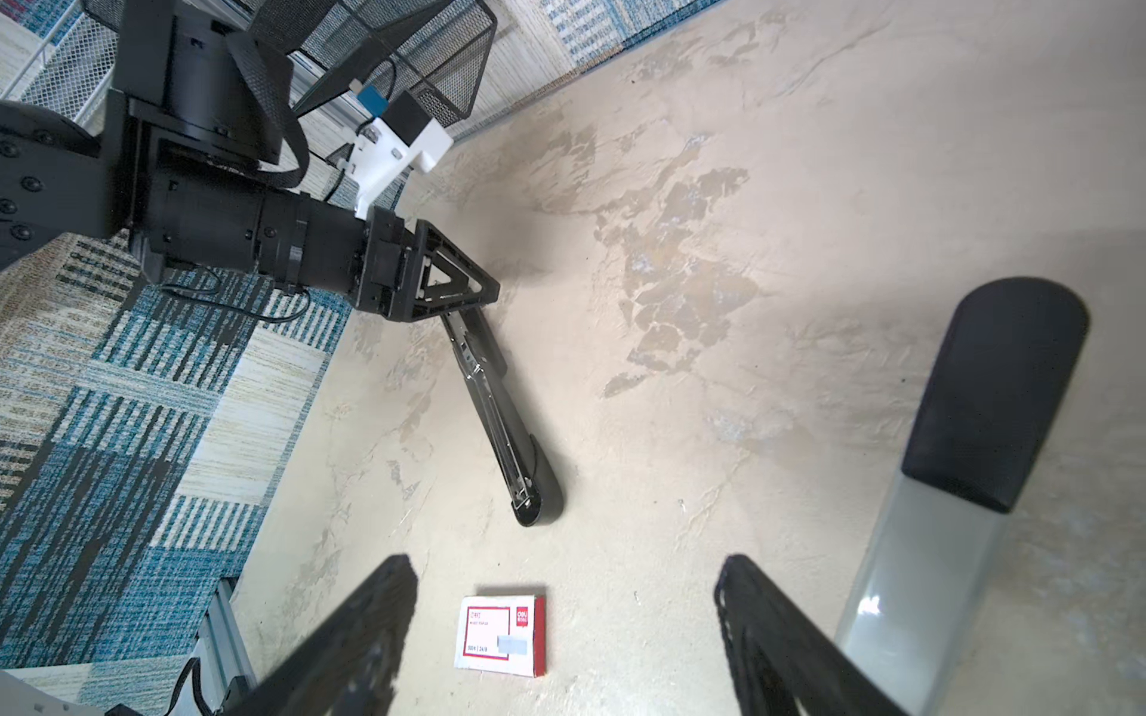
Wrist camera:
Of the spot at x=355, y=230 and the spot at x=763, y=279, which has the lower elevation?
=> The one that's lower is the spot at x=763, y=279.
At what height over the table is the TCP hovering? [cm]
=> The fingertips are 14.1 cm off the table.
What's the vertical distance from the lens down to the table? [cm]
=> The lens's height over the table is 22.5 cm.
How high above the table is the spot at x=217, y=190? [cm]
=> The spot at x=217, y=190 is 22.0 cm above the table.
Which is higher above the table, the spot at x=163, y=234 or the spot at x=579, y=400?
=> The one that's higher is the spot at x=163, y=234.
